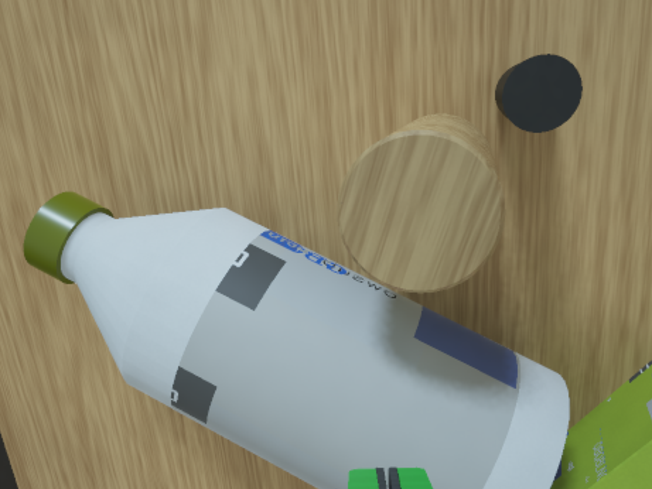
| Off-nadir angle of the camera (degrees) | 22 |
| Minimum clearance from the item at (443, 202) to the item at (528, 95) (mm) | 8 |
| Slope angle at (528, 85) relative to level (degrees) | 0 |
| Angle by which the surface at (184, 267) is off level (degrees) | 45 |
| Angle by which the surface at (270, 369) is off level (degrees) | 21 |
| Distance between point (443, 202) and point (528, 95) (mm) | 35 |
